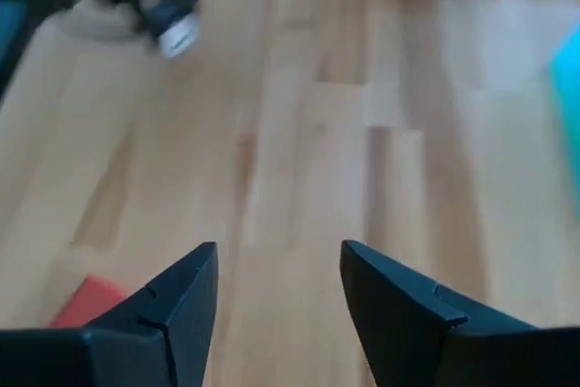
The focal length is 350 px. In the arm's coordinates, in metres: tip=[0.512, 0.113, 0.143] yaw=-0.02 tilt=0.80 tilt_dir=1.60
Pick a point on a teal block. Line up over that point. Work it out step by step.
Teal block: at (572, 60)
Spot straight below the gripper: (277, 311)
Error right in the image ≈ 0.250 m
Error up in the image ≈ 0.195 m
Image right, in the arm's axes = (cos(yaw), sin(yaw)) = (cos(-0.02), sin(-0.02)) = (1.000, -0.020)
Image up, in the arm's axes = (-sin(yaw), cos(yaw)) = (0.020, 1.000)
Move = error right · image right + error up · image up = 0.250 · (1.000, -0.020) + 0.195 · (0.020, 1.000) = (0.254, 0.190) m
Goal = tip + move = (0.512, 0.113) + (0.254, 0.190) = (0.766, 0.303) m
Distance to move = √(0.254² + 0.190²) = 0.317 m
Lined up to begin with (within 0.02 m)? 0.317 ≥ 0.02, so no
